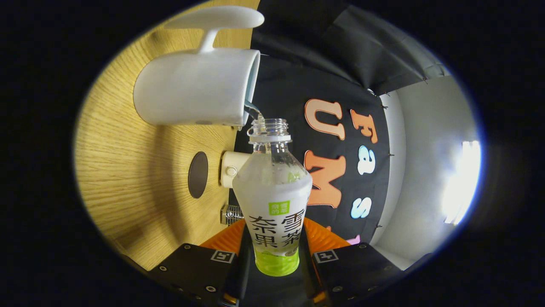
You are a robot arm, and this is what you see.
Q1. For this image, determine the depth of the bottle at (273, 200).
A: 48.4 centimeters
B: 14.4 centimeters
C: 26.4 centimeters
D: 7.8 centimeters
A1. D

Q2. What's the camera-distance offset of pixel (355, 112) beyond the white cup at (196, 87)?
A: 82.8 centimeters
B: 179.5 centimeters
A2. A

Q3. depth from camera for pixel (271, 219)
A: 12.3 centimeters
B: 8.4 centimeters
A3. B

Q4. how far between pixel (355, 112) and the white cup at (196, 87)
A: 183.6 centimeters
B: 305.8 centimeters
C: 509.1 centimeters
D: 110.3 centimeters
A4. D

Q5. How far do you reckon the bottle at (273, 200) is from pixel (271, 219)?
A5. 1.9 centimeters

Q6. Between pixel (349, 119) and pixel (276, 256), what's closest to the camera?
A: pixel (276, 256)
B: pixel (349, 119)
A6. A

